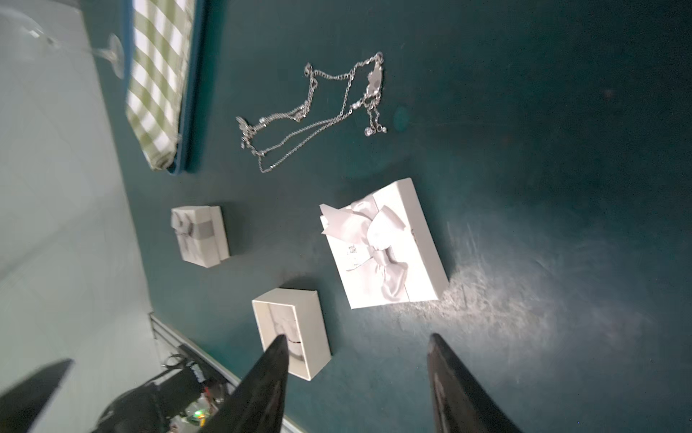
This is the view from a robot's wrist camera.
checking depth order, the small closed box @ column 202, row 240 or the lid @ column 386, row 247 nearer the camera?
lid
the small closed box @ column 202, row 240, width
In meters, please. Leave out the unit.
0.072
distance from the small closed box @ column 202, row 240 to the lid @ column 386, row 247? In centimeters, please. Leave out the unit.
26.8
